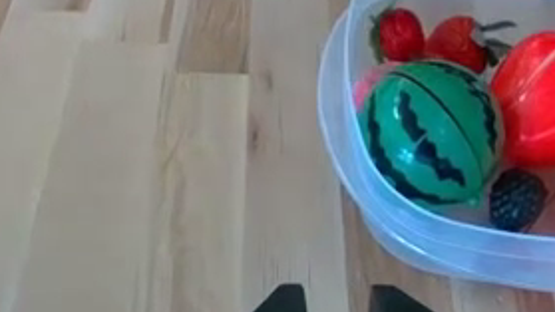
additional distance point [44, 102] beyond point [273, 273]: 53 mm.
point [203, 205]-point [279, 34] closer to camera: Point [203, 205].
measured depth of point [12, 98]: 321 mm.
